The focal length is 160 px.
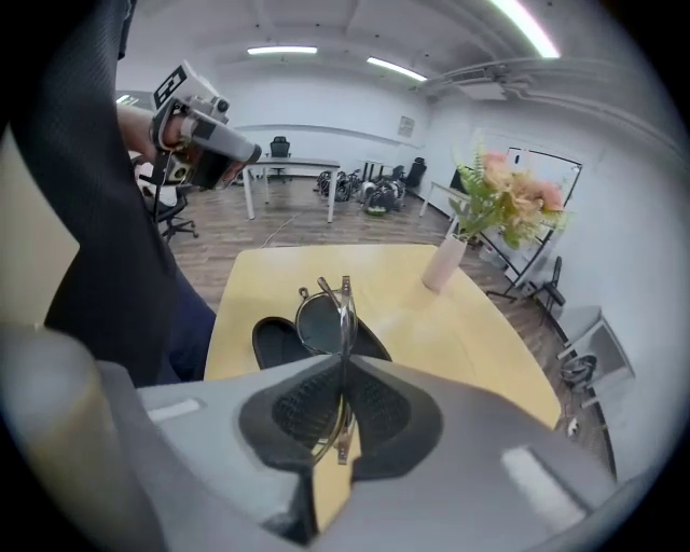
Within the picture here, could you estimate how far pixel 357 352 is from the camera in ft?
0.697

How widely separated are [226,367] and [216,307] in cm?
116.2

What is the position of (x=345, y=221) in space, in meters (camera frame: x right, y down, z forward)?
(-0.008, -0.809, 2.387)

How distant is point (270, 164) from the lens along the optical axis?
1.585m

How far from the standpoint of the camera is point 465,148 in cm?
269.2

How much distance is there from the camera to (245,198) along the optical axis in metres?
2.686

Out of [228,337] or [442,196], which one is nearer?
[228,337]

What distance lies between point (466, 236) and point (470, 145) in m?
4.503

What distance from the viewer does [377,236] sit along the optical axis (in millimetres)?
2180

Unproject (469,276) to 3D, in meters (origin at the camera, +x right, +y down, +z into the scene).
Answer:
(1.610, 0.021, 1.824)

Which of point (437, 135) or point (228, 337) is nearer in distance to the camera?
point (228, 337)

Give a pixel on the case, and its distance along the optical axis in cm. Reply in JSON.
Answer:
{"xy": [276, 341], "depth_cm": 19.8}

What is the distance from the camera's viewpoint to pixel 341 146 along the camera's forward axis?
148.83 inches

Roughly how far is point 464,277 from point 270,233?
1991mm

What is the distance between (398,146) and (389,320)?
216.41 inches

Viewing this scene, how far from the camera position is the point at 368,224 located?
2.419 metres

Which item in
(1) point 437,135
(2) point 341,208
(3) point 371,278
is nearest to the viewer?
(3) point 371,278

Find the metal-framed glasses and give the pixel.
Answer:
[323, 315]

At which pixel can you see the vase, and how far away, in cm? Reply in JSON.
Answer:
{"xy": [444, 263], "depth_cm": 31.2}

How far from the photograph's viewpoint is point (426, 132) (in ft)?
11.972
